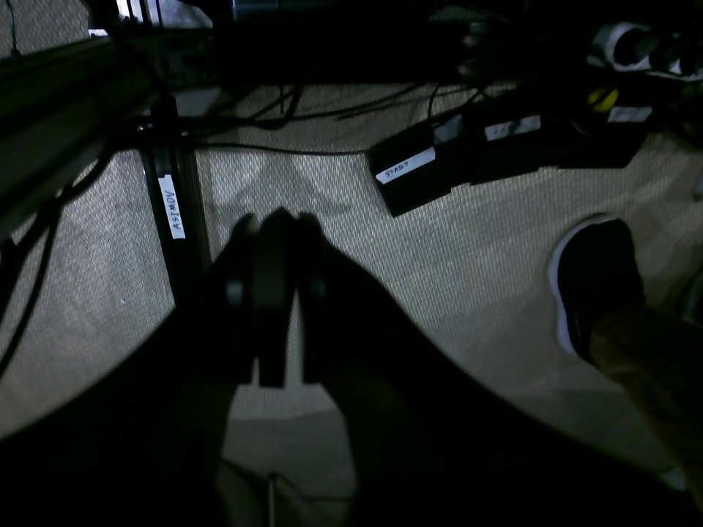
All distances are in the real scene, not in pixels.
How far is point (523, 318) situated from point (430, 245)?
178 millimetres

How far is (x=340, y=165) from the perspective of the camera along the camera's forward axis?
416 millimetres

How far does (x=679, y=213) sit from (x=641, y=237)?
0.046 metres

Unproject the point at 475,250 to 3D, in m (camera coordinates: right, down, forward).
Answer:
(0.144, -0.015, 0.491)

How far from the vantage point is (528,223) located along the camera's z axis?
484 mm

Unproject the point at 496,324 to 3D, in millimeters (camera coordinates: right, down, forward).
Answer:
(188, 81, 552)

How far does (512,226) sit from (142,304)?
0.438 meters

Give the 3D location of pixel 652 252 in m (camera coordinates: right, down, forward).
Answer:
(0.364, -0.013, 0.527)

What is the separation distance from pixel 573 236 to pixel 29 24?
0.601 m

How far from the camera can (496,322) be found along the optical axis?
551mm

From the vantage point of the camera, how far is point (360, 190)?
433 mm

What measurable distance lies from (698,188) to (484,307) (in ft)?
0.868

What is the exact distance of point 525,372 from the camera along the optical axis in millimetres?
611

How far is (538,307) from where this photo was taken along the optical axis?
0.547 m

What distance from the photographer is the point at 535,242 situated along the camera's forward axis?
49.7 cm

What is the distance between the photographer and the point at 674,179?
480 millimetres

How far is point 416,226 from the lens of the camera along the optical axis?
0.464m

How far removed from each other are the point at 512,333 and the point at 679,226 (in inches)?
8.82
